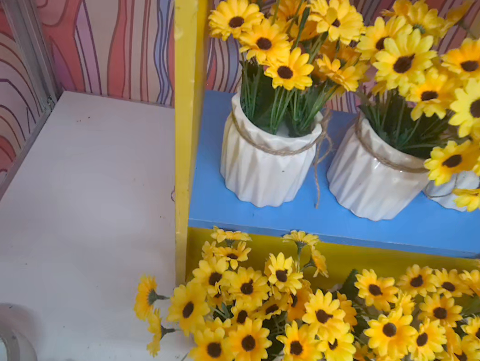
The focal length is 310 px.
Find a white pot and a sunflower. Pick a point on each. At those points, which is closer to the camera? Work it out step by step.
White pot: at (373, 188), depth ≈ 29.6 cm
Sunflower: at (235, 15), depth ≈ 21.9 cm
Compare the depths: 21.9 < 29.6
Answer: sunflower
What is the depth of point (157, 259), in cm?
42.1
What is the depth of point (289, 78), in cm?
21.9
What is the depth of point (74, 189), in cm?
46.3
